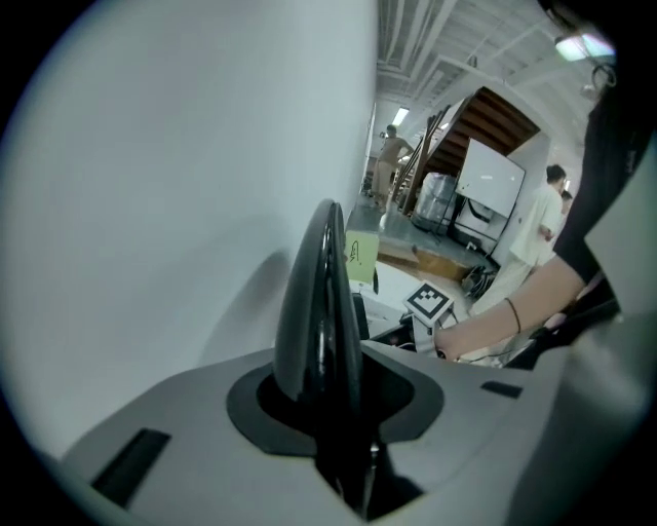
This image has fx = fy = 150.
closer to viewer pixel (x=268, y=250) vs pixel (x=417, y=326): pixel (x=417, y=326)
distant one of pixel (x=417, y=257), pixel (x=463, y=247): pixel (x=463, y=247)
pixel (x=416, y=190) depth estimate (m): 3.06
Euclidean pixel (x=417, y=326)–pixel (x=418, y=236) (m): 2.45
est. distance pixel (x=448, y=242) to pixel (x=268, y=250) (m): 2.96
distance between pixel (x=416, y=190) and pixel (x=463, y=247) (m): 1.64
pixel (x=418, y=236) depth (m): 2.24
